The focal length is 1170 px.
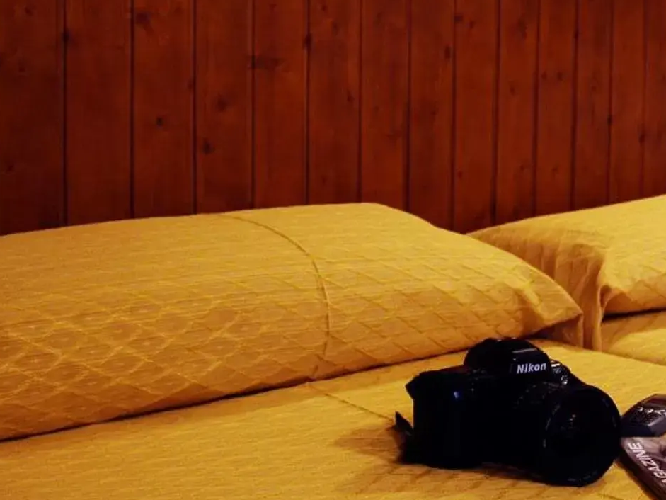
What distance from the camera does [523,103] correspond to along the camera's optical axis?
6.78ft

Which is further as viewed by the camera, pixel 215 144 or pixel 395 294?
pixel 215 144

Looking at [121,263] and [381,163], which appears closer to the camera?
[121,263]

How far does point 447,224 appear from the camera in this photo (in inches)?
78.2

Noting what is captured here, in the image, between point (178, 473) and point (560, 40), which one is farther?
point (560, 40)

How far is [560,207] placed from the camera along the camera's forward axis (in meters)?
2.13

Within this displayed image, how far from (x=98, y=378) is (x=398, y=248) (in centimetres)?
43

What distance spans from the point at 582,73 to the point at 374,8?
1.61 feet

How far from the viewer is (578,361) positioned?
1.47 m

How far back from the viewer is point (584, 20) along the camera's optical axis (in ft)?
7.01

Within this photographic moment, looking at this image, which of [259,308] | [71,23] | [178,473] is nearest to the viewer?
[178,473]

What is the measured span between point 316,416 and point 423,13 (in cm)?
90

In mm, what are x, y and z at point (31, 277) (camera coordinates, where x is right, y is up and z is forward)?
(-307, -26, 1252)

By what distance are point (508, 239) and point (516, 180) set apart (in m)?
0.25

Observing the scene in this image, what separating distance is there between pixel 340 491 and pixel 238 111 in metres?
0.84

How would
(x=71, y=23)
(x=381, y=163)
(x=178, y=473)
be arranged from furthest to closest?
(x=381, y=163)
(x=71, y=23)
(x=178, y=473)

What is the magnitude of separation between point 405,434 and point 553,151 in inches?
42.1

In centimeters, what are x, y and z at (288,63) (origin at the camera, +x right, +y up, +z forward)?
(-7, 28, 179)

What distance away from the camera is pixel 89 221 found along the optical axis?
1.66 m

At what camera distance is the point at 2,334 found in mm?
1171

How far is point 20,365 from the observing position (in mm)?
1167

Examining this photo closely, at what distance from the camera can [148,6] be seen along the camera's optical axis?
166 cm

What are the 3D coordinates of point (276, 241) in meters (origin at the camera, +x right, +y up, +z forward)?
(-0.07, 0.01, 1.42)
